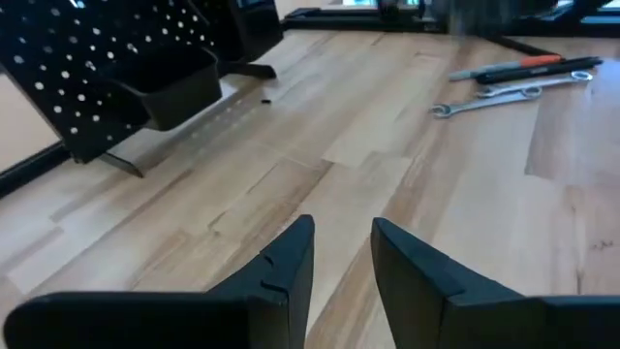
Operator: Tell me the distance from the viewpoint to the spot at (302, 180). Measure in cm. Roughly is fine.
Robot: 31 cm
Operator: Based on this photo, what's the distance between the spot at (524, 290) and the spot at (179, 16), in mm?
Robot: 467 mm
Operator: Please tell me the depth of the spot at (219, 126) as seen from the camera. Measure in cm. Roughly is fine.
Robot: 42 cm
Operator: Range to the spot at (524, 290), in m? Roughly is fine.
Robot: 0.19 m
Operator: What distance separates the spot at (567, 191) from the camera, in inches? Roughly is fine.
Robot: 10 in
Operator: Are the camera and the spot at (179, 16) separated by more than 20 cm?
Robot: yes
